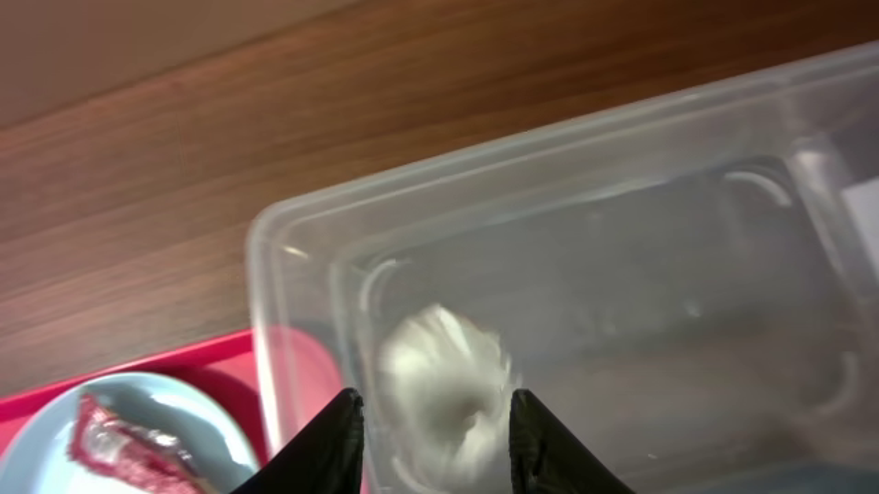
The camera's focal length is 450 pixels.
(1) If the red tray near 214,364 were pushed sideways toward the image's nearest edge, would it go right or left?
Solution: left
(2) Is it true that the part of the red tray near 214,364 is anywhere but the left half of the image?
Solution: no
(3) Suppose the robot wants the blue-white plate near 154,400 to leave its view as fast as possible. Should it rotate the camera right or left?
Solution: right
